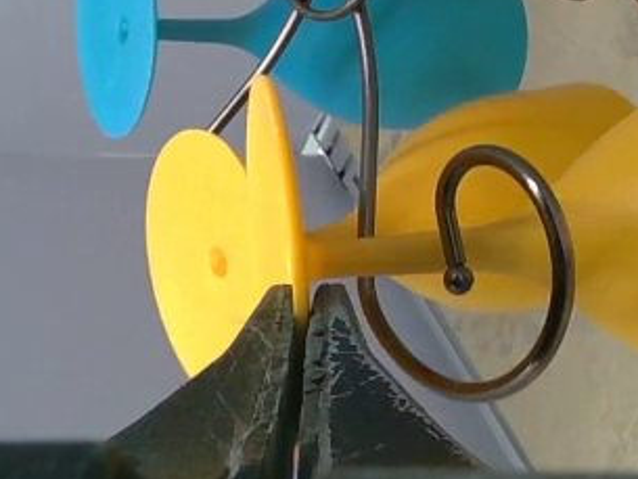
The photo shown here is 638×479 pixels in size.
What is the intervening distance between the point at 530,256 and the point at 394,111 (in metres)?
0.18

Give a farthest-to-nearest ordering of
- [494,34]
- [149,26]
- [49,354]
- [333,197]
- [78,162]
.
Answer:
[333,197] → [78,162] → [49,354] → [494,34] → [149,26]

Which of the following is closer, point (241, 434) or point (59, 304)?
point (241, 434)

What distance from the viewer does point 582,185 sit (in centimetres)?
16.2

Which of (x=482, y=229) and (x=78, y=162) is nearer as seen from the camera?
(x=482, y=229)

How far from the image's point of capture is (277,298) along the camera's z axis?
13.4 centimetres

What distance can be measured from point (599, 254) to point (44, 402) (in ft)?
1.51

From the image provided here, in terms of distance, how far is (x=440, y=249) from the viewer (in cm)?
15.8

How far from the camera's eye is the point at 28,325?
1.882 feet

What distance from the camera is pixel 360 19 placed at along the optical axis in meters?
0.20

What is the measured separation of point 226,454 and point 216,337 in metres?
0.15

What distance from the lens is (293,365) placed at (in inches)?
4.15

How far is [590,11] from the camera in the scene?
1.681ft

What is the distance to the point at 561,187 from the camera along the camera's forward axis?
0.544 feet

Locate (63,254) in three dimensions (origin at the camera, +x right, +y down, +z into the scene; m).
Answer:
(-0.192, 0.010, 0.625)

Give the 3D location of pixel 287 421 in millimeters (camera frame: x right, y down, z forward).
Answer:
(-3, 19, 90)

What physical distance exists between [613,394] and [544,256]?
1.324 ft

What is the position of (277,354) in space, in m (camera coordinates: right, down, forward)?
(-0.005, 0.015, 0.108)

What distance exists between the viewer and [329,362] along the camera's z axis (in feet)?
0.34

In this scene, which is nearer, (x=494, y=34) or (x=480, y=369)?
(x=494, y=34)

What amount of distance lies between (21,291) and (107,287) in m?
0.06

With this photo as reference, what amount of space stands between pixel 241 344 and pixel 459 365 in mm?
576

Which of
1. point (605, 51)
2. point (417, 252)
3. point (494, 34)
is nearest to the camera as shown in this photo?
point (417, 252)
